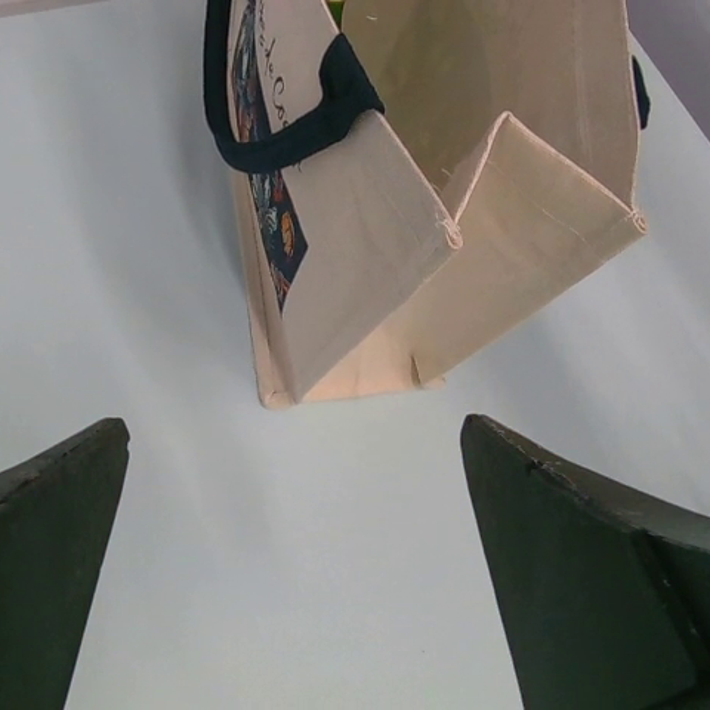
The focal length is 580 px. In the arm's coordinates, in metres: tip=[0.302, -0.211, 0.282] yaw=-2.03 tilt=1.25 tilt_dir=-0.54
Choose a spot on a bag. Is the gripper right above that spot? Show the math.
Bag: at (407, 237)
Spot straight below the gripper: (213, 521)
Offset right in the image: about 0.055 m
Offset up in the image: about 0.088 m
Image right, in the arm's axes = (cos(yaw), sin(yaw)) = (cos(-2.03), sin(-2.03)) = (-0.443, -0.896)
Image up, in the arm's axes = (-sin(yaw), cos(yaw)) = (0.896, -0.443)
Move = offset right * image right + offset up * image up = 0.055 * (-0.443, -0.896) + 0.088 * (0.896, -0.443) = (0.054, -0.088) m
Goal = tip + move = (0.302, -0.211) + (0.054, -0.088) = (0.356, -0.299) m
Distance to move = sqrt(0.054^2 + (-0.088)^2) = 0.103 m
Lined up (within 0.02 m)? 0.103 >= 0.02, so no
